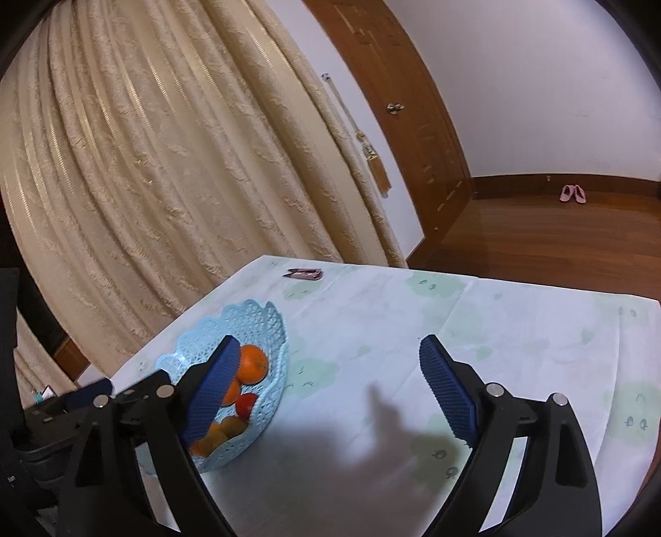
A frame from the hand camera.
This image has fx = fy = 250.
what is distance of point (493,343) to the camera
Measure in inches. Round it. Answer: 6 inches.
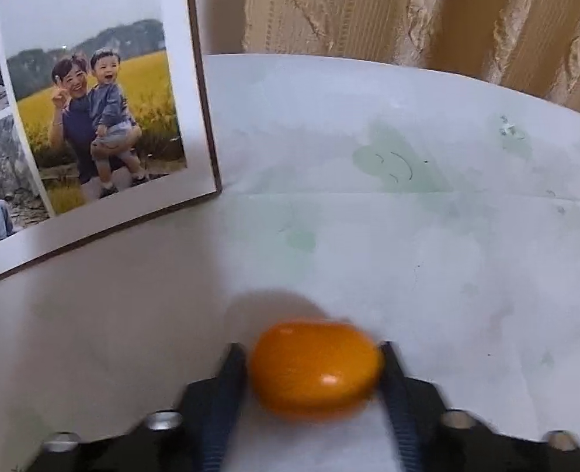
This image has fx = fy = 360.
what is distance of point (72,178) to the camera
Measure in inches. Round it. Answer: 5 inches.
